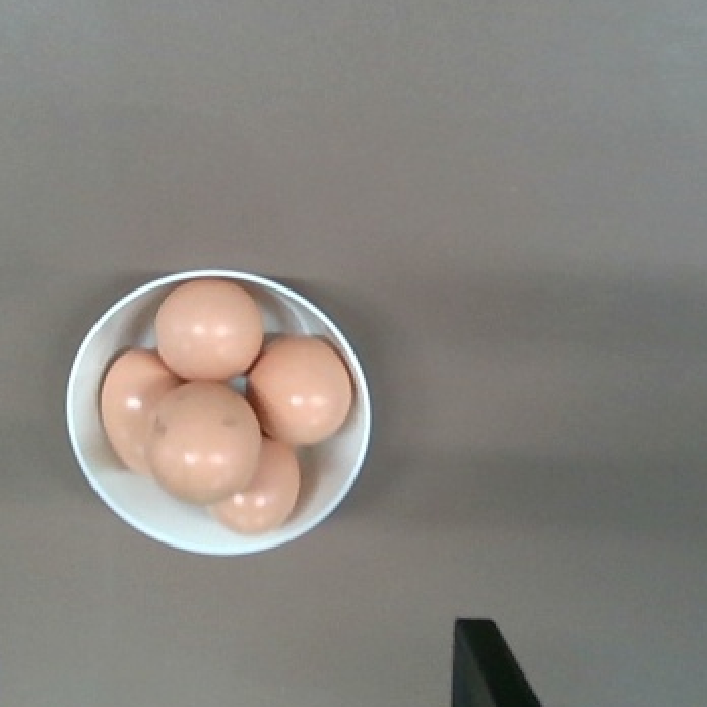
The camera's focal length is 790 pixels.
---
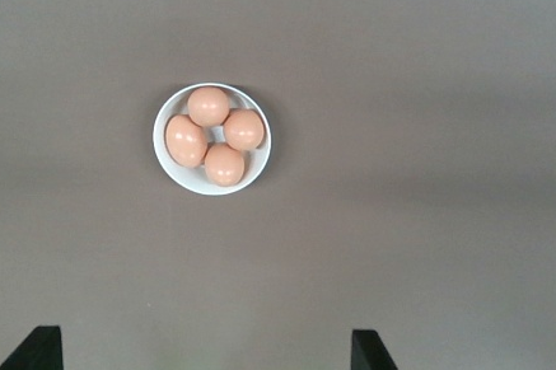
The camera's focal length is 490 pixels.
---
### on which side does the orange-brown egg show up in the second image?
left

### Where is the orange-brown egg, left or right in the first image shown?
left

